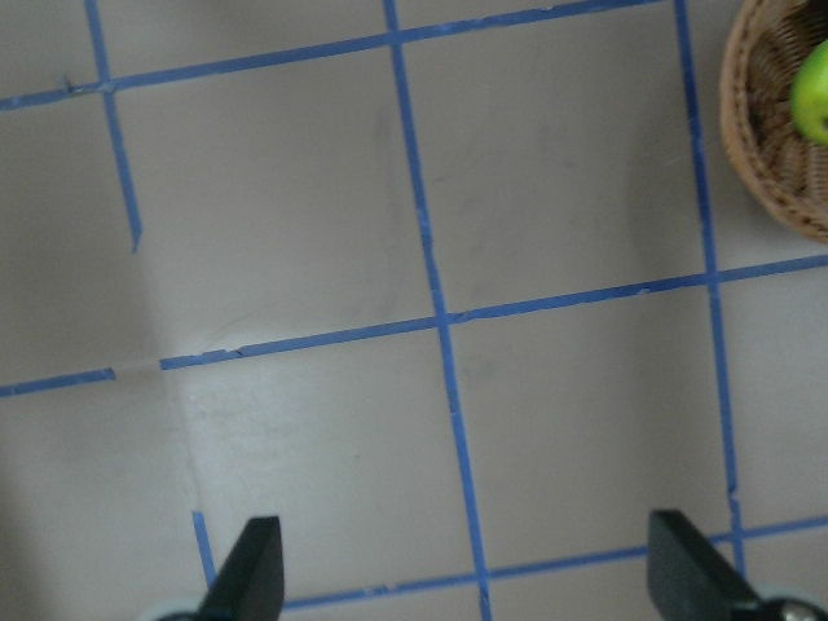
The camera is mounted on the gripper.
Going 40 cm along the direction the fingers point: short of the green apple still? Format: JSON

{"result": false}

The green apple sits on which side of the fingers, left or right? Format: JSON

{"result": "right"}

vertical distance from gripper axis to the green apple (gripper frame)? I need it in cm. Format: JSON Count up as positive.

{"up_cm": 18.5}

